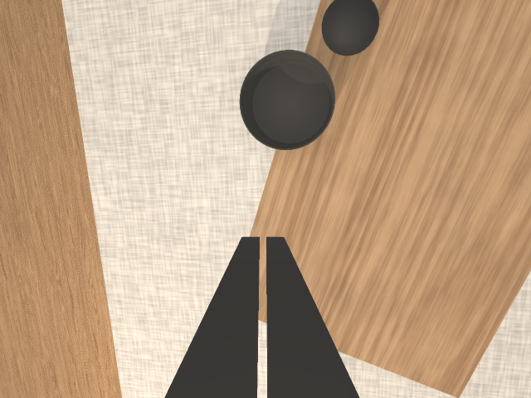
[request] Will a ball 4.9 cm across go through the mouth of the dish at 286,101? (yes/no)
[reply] yes
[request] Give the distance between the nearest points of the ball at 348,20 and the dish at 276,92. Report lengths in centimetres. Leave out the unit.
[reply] 1.8
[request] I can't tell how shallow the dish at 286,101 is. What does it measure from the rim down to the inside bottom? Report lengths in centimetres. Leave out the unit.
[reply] 3.6
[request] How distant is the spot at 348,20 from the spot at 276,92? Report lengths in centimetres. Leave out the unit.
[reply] 11.0
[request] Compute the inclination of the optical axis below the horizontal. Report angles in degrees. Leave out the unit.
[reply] 74
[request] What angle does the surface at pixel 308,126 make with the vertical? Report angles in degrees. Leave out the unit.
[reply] 90
